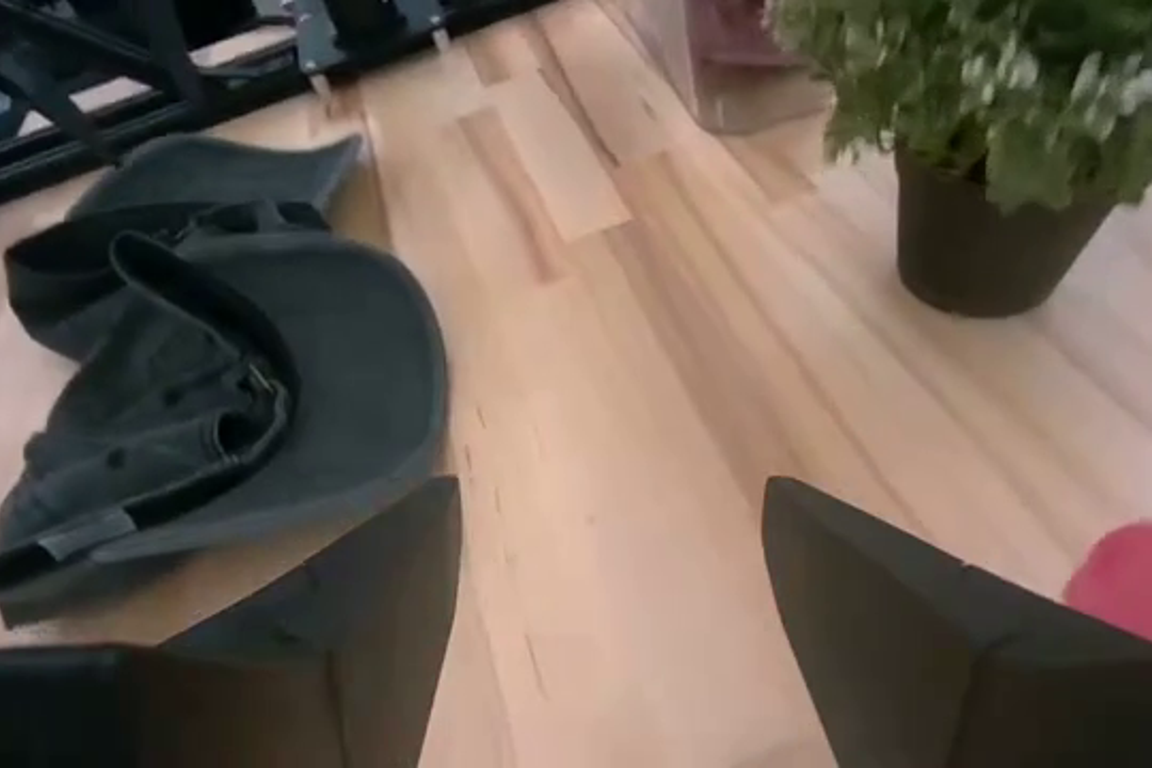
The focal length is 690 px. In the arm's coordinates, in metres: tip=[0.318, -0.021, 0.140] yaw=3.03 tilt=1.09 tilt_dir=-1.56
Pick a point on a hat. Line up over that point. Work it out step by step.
Hat: at (248, 417)
Going straight down, the gripper lands at: (692, 748)
Error right in the picture ≈ -0.191 m
Error up in the picture ≈ 0.149 m
Picture right, in the arm's axes = (cos(yaw), sin(yaw)) = (cos(3.03), sin(3.03)) = (-0.994, 0.111)
Picture up, in the arm's axes = (-sin(yaw), cos(yaw)) = (-0.111, -0.994)
Move = error right · picture right + error up · picture up = -0.191 · (-0.994, 0.111) + 0.149 · (-0.111, -0.994) = (0.173, -0.169) m
New position = tip + move = (0.318, -0.021) + (0.173, -0.169) = (0.491, -0.190) m
Distance to move = √(0.173² + (-0.169)²) = 0.242 m
Lined up to begin with (within 0.02 m)? 0.242 ≥ 0.02, so no
